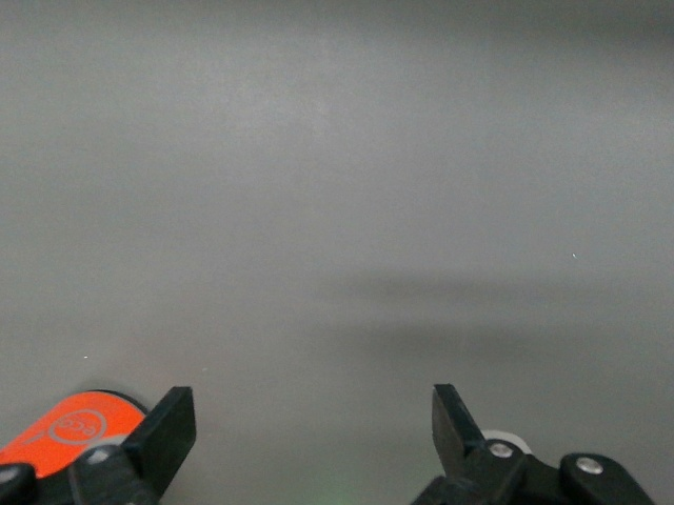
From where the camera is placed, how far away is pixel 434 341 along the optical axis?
1.915 feet

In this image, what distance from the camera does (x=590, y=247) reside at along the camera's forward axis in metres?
0.55

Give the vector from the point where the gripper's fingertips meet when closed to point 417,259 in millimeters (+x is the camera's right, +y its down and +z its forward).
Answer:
(116, -59, 396)

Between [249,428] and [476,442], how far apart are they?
0.58 meters

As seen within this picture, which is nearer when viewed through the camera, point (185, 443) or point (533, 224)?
point (185, 443)

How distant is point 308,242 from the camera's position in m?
0.56

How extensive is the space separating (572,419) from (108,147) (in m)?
0.76

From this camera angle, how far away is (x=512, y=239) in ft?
1.80

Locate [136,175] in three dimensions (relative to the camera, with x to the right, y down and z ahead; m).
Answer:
(-0.279, -0.112, 0.554)

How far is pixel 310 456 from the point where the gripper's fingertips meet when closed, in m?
0.53

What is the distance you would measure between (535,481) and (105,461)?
0.11m

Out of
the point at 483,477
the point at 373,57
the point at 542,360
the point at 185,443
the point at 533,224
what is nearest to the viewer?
the point at 483,477

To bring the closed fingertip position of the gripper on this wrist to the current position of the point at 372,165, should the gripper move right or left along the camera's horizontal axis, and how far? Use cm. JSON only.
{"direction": "right", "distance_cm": 5.2}

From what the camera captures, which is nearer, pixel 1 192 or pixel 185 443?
pixel 185 443

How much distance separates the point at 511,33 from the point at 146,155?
49.4cm

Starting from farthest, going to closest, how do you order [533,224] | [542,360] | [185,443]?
[542,360] > [533,224] > [185,443]

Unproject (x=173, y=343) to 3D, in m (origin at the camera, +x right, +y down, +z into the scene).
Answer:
(-0.248, 0.129, 0.604)

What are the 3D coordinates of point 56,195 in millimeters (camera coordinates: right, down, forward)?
(-397, -87, 565)

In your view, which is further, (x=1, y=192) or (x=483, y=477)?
(x=1, y=192)

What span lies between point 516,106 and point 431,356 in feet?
1.16

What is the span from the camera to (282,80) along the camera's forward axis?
52.1 cm

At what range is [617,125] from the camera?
513mm

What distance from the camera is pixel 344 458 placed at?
630 mm

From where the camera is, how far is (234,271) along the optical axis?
57.6 centimetres

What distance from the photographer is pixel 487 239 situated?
55.0 cm

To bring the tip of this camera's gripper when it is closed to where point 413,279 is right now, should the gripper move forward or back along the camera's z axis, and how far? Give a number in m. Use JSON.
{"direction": "forward", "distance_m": 0.402}

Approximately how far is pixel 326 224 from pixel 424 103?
0.20m
